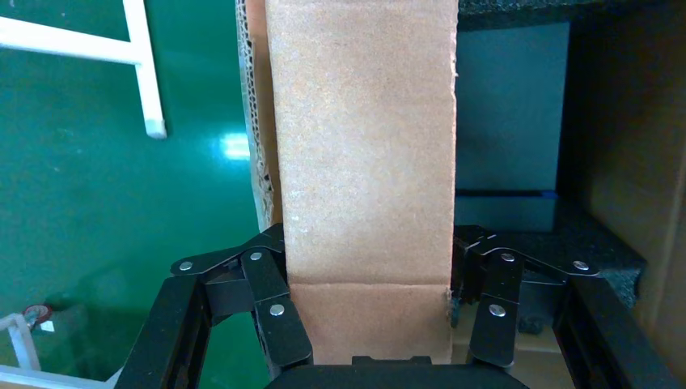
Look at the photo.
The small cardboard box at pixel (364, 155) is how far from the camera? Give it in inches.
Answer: 4.4 in.
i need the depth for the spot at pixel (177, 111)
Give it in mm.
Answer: 1208 mm.
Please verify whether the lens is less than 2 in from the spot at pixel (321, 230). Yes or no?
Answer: No.
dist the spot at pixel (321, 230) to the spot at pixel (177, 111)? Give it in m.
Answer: 1.266 m.
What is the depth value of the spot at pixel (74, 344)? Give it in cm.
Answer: 176.3 cm.
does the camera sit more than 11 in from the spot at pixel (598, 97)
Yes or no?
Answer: Yes.
